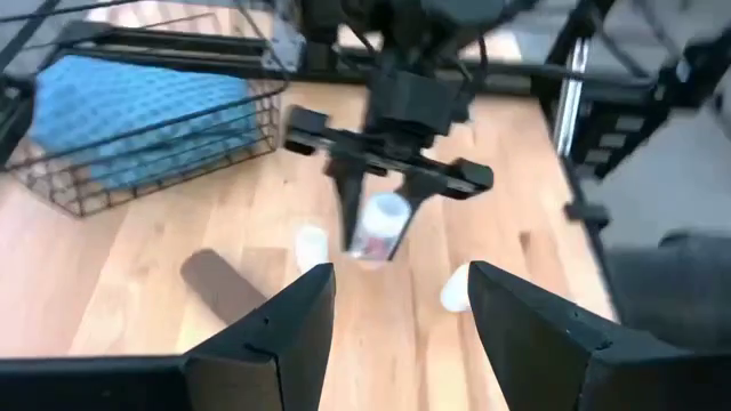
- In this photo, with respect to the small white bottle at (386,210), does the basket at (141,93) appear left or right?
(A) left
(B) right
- A
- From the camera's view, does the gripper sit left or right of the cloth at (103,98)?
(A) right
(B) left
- A
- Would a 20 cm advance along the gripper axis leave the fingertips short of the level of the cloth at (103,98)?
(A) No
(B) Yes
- B
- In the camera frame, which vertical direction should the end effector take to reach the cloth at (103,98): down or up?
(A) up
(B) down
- A
